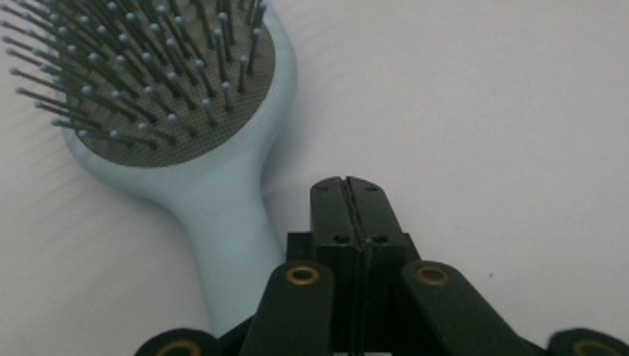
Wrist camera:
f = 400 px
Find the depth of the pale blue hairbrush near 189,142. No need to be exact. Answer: 9cm
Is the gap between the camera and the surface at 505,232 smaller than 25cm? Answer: Yes
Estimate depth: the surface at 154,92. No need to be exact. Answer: 9cm
